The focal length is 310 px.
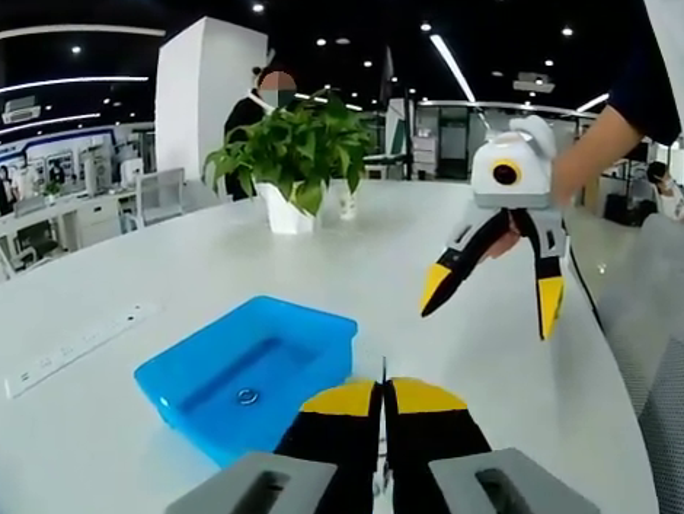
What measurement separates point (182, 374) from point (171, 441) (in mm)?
63

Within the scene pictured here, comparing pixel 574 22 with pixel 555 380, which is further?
pixel 574 22

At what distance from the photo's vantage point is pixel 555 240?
21.8cm

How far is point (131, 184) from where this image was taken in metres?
2.500

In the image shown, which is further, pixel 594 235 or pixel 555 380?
pixel 594 235

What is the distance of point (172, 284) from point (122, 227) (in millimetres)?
2312

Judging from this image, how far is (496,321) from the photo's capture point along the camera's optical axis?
1.092 ft

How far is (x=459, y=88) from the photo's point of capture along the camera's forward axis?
4838mm

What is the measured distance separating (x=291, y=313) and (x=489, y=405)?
0.202m

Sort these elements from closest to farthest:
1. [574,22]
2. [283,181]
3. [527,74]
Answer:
[283,181], [574,22], [527,74]

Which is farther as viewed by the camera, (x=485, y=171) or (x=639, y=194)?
(x=639, y=194)

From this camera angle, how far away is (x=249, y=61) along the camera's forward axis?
3006 millimetres

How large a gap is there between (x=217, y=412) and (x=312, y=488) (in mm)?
215

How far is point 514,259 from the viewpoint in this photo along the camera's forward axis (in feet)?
1.677

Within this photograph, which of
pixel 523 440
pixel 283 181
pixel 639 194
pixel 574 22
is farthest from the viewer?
pixel 639 194

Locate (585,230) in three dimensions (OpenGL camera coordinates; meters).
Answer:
(3.623, 0.352, -3.534)

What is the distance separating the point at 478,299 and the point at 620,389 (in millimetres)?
233

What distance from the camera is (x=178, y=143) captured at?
2877 millimetres

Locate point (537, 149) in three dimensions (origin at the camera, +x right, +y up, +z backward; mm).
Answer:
(173, 96, -222)

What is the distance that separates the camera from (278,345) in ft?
1.040

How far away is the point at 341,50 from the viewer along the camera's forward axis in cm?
390.0

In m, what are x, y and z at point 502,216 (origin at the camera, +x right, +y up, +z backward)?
(0.155, 0.039, -0.267)

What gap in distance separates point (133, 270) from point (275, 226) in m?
0.363
